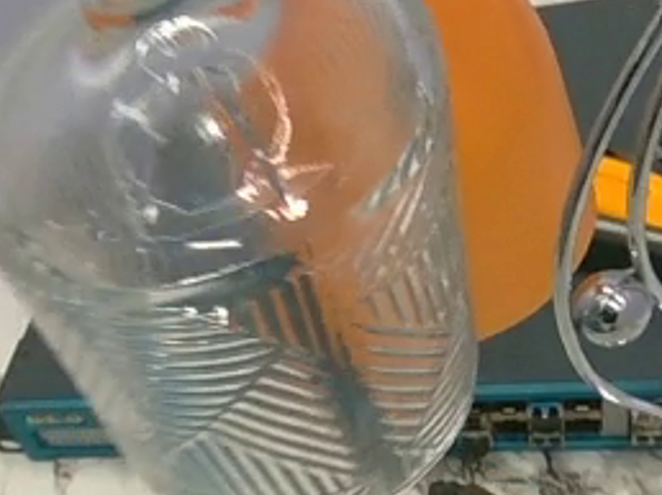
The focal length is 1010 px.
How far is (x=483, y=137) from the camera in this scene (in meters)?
0.23

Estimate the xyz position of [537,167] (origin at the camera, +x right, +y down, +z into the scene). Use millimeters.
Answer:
(47, -18, 248)

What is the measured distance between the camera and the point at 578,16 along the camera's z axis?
23.70 inches

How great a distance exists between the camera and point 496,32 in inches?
9.10

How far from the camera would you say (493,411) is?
0.42 meters

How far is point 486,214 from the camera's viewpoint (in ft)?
0.80

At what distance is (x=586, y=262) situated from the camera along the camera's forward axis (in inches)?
17.76

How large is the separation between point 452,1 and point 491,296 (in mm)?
78

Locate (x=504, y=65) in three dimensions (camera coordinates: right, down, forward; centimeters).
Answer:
(3.7, -3.9, 23.3)

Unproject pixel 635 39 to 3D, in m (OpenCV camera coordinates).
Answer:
(0.157, -0.107, 0.574)

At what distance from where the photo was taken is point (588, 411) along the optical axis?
1.377 feet

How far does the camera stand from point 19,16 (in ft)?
2.02

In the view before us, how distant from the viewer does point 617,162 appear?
471mm
